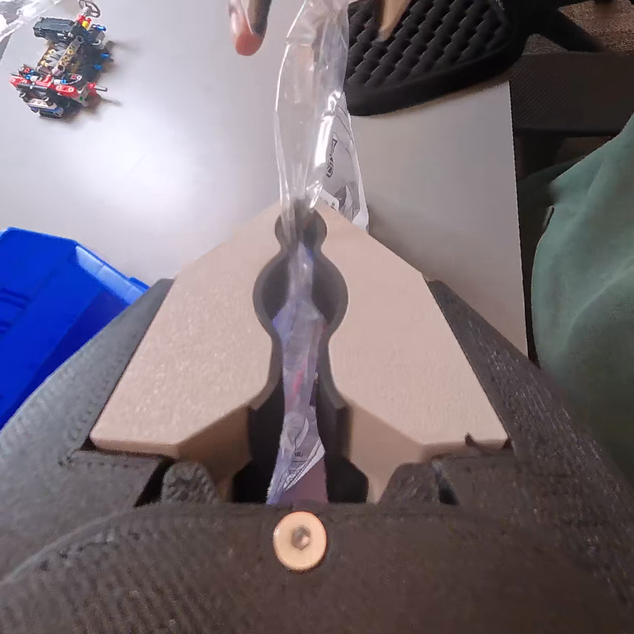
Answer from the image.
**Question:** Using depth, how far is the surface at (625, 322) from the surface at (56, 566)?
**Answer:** 11.3 inches

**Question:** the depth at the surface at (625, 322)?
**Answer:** 10.1 inches

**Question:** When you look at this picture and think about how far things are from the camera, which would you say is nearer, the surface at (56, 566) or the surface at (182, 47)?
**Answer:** the surface at (56, 566)

